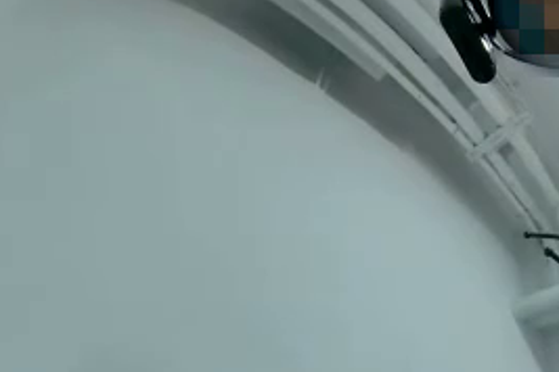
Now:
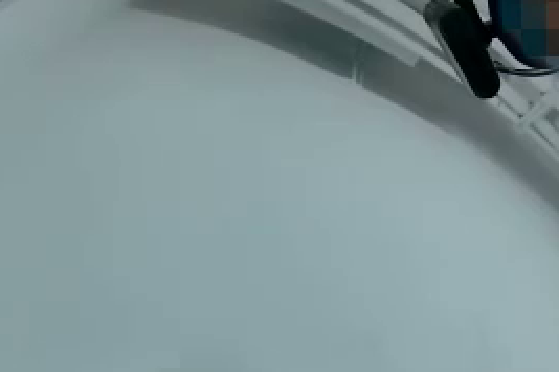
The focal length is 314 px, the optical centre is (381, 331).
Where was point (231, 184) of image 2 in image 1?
[171, 170]
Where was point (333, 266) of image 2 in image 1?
[264, 267]
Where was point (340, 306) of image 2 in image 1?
[265, 308]
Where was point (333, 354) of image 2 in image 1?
[252, 357]
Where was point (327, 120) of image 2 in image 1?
[283, 120]
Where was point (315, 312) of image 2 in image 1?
[238, 312]
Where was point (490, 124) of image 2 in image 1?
[445, 149]
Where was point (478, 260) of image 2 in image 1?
[413, 278]
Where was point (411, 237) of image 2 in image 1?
[348, 248]
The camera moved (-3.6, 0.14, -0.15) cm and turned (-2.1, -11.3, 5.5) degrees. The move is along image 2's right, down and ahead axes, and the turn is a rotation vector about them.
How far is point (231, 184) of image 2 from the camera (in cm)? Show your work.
Same point in image 1: (171, 170)
Lens distortion: too large to triangulate
Depth: about 78.5 cm
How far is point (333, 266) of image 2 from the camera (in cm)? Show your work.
Same point in image 1: (264, 267)
Lens distortion: small
Corrected for the turn = (264, 267) rotated by (2.1, 11.3, -5.5) degrees = (324, 267)
Parallax in x = 324 - 333 = -9 px, too small to triangulate
Depth: about 86.4 cm
